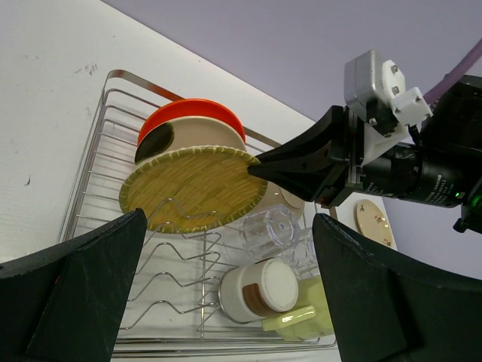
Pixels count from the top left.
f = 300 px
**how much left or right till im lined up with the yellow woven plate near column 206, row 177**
left: 3.5 centimetres

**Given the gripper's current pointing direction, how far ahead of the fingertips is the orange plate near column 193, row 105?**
22.8 centimetres

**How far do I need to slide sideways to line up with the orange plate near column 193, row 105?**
left: 5.6 centimetres

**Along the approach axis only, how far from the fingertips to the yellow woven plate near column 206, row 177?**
14.2 centimetres

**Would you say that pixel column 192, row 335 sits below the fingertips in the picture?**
yes

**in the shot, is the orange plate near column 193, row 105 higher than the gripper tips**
yes

